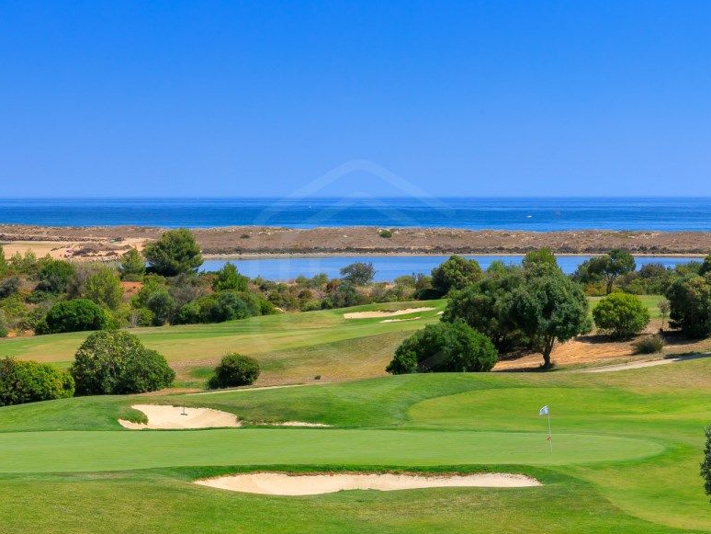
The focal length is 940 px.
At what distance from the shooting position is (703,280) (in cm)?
4761

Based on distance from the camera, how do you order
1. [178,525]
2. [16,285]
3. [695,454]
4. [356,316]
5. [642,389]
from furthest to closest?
[16,285] → [356,316] → [642,389] → [695,454] → [178,525]

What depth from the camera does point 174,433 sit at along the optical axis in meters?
25.7

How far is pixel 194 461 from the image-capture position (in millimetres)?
20922

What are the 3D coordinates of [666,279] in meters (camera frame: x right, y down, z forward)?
(22.15, 0.92, 66.49)

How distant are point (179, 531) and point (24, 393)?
2332cm

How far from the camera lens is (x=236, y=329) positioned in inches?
2265

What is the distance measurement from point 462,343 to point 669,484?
22.4m

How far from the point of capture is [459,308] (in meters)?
49.0

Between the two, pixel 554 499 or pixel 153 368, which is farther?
pixel 153 368

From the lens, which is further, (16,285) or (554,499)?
(16,285)

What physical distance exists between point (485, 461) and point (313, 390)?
14.7 m

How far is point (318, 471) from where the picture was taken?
2020 cm

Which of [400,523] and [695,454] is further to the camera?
[695,454]

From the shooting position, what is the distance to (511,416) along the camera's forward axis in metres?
31.6

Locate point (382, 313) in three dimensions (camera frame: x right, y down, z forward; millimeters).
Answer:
(1837, 3180, 63331)

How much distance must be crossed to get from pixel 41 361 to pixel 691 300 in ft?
107

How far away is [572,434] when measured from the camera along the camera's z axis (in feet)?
84.5

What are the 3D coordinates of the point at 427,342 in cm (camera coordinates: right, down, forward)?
(327, 342, 4235)

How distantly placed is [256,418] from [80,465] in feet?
34.9

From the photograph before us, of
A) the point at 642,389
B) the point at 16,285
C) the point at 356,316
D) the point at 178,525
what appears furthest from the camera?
the point at 16,285

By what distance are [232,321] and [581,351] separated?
24.5 m

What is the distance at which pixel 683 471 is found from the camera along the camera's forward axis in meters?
20.8
